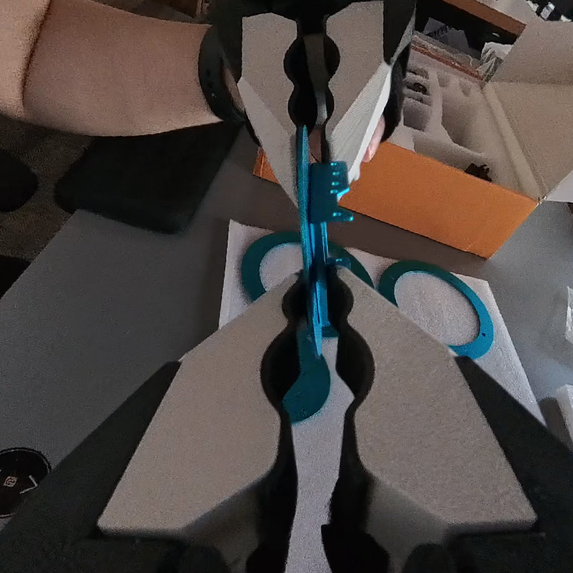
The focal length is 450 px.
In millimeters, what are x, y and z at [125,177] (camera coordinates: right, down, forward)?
(-130, -87, 386)

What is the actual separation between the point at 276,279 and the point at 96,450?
11.91 inches

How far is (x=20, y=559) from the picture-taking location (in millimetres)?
61

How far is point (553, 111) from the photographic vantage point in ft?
1.97

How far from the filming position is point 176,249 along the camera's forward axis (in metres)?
0.38

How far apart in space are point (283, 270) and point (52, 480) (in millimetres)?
320

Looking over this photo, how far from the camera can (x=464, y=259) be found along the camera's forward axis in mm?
489

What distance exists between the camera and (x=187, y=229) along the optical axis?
1.291 ft

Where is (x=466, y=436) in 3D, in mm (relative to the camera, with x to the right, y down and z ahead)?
(31, 26, 74)

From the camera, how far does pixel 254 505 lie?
0.07 meters

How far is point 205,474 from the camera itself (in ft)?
0.23

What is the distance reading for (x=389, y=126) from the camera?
21.7 centimetres

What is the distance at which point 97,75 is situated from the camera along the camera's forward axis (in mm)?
342

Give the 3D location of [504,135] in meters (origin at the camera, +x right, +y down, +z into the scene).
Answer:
(0.282, -0.192, 0.562)
